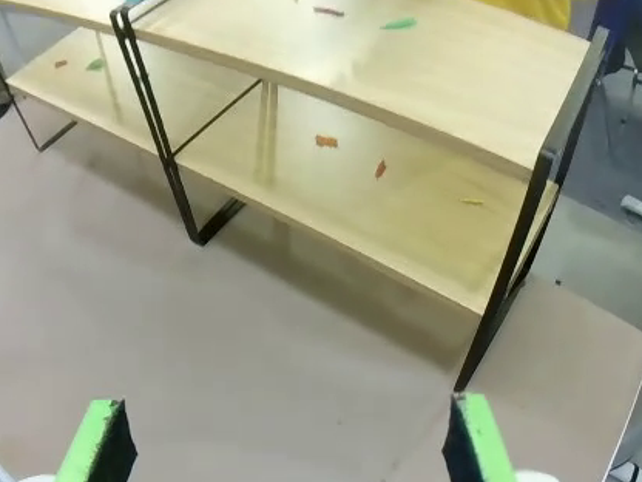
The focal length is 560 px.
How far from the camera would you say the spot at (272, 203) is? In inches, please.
Roughly 22.8in from the viewpoint.
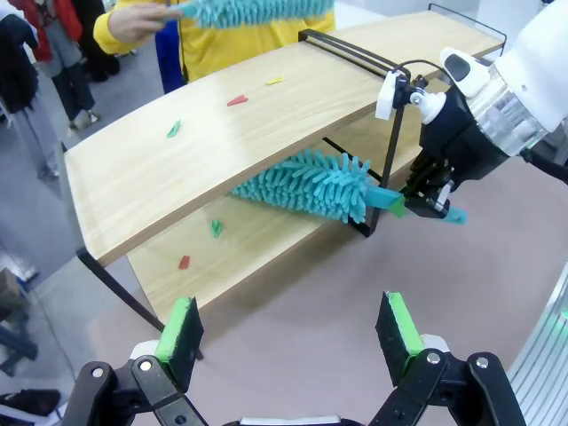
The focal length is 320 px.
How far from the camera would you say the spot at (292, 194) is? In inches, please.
Roughly 17.1in from the viewpoint.
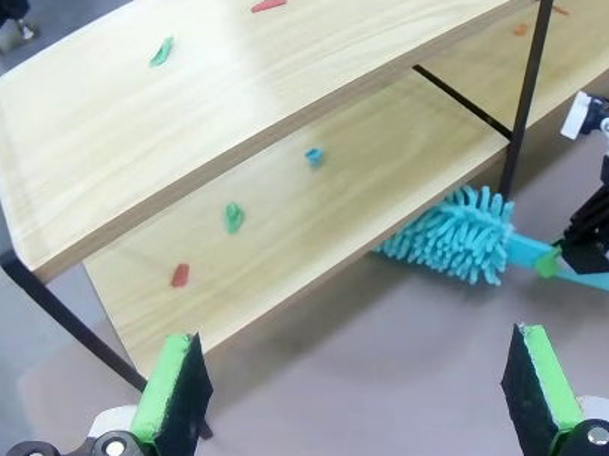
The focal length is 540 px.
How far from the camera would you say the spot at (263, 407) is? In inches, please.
Roughly 21.6in from the viewpoint.
